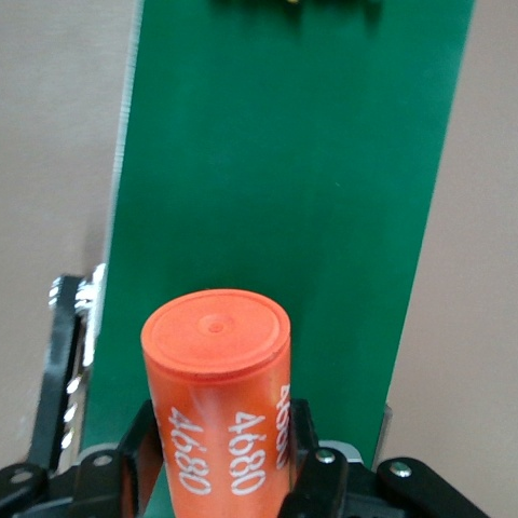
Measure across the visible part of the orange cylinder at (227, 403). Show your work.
Actual size ≈ 4.2 cm
Opposite edges: (154, 406), (289, 401)
Apparent size = √((289 - 154)² + (406 - 401)²) = 135 px
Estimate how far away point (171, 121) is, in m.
0.179
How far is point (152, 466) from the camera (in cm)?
13.9
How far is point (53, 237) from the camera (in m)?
0.243
